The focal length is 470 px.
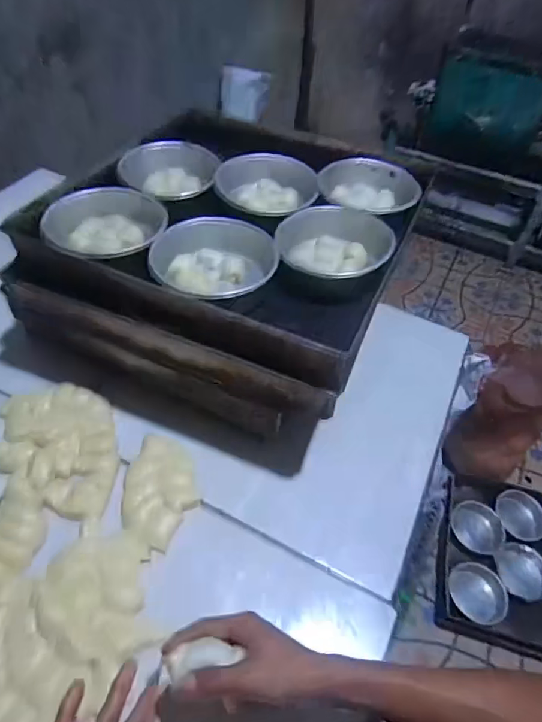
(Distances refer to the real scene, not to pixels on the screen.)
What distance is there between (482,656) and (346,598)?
40.95 inches

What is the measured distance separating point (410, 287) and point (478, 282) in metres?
0.476

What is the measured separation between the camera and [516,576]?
1.386 metres

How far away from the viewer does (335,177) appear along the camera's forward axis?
780mm

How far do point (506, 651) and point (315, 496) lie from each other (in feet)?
3.610

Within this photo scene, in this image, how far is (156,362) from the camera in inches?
24.65

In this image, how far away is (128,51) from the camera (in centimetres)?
166.7

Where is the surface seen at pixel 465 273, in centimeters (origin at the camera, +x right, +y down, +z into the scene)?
(104.4, -46.8, 251.0)

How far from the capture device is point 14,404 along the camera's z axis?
0.667 meters

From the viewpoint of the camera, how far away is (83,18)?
1.443 metres

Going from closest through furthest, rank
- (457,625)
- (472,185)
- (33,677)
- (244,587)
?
(33,677) → (244,587) → (457,625) → (472,185)

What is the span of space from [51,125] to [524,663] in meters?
2.134

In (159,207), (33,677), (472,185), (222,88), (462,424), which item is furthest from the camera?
(472,185)

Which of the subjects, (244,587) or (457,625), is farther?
(457,625)

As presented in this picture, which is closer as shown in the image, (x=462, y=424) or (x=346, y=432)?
(x=346, y=432)

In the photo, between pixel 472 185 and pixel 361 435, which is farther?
pixel 472 185

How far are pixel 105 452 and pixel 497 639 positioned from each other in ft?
4.256

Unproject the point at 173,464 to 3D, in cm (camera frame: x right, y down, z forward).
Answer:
(-13.4, 14.3, 64.4)

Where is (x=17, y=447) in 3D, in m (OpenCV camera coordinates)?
(-0.334, 0.114, 0.617)

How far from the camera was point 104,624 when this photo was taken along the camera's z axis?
1.662 feet

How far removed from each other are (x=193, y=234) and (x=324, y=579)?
467 millimetres

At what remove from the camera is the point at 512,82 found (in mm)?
2053

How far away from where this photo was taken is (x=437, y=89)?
224.9 centimetres
